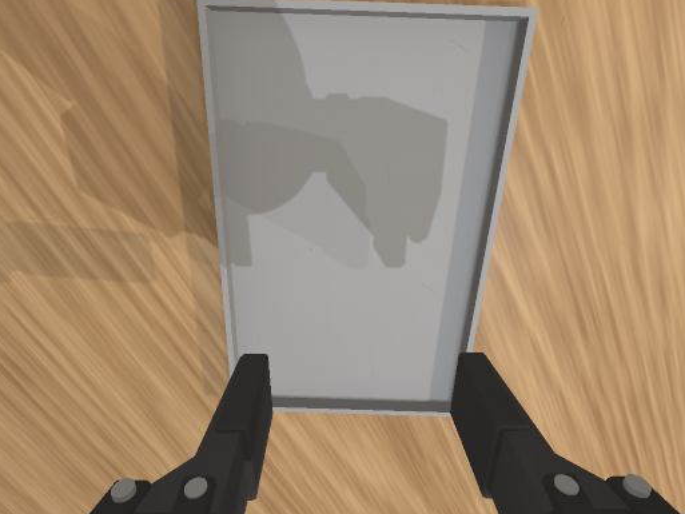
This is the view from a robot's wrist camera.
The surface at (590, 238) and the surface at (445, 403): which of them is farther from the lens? the surface at (445, 403)
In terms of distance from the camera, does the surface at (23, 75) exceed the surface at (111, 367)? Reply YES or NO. NO
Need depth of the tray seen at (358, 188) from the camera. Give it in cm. ~19 centimeters
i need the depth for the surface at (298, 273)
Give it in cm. ~21 centimeters
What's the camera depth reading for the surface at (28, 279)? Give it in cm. ~21 centimeters
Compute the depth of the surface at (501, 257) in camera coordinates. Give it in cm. ~21 centimeters
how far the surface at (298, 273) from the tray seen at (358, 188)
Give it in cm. ~5 centimeters
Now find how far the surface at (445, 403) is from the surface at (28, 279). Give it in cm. ~25 centimeters
